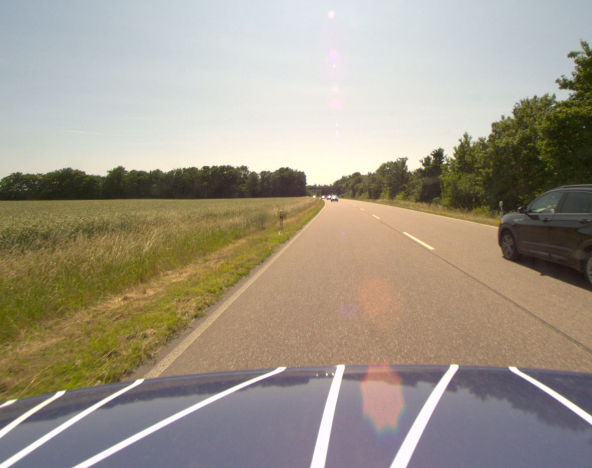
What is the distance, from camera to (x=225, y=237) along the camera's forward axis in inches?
520

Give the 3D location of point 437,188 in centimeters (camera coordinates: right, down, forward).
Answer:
(1722, -544, 3799)

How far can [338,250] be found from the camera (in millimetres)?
10149

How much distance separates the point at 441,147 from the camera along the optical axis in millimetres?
38914

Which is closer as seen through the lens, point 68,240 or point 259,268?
point 259,268

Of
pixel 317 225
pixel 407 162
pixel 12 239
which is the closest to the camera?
pixel 12 239

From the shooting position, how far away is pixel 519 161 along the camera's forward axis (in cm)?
1834

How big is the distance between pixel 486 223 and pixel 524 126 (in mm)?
9209

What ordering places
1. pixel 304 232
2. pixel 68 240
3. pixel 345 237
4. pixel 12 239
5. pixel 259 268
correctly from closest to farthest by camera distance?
pixel 259 268
pixel 12 239
pixel 68 240
pixel 345 237
pixel 304 232

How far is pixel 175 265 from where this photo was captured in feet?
30.7

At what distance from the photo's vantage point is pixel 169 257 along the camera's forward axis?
9.28 meters

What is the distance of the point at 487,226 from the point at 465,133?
18254 millimetres

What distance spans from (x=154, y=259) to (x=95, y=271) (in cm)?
119

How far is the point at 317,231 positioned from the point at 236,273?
8.60 meters

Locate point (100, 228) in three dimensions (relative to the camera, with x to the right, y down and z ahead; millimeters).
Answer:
(-6363, -243, 12284)

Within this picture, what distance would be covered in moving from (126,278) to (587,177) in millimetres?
15725

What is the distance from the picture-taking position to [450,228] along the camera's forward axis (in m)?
14.3

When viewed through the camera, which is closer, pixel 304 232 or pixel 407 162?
pixel 304 232

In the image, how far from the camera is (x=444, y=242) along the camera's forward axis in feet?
34.2

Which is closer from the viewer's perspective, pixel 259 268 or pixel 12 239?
pixel 259 268

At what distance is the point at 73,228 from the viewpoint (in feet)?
36.9

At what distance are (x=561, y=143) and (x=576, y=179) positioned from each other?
64.9 inches

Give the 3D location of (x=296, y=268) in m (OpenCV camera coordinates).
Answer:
(0.09, 0.78, 7.98)
